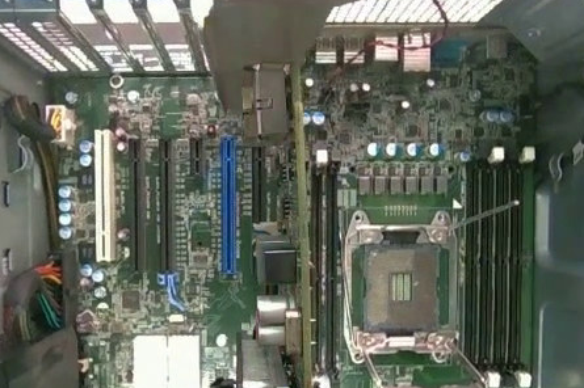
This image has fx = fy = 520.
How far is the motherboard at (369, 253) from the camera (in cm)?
35.0
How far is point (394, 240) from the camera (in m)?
0.346
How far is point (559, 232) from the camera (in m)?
0.324
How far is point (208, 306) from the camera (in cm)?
35.0
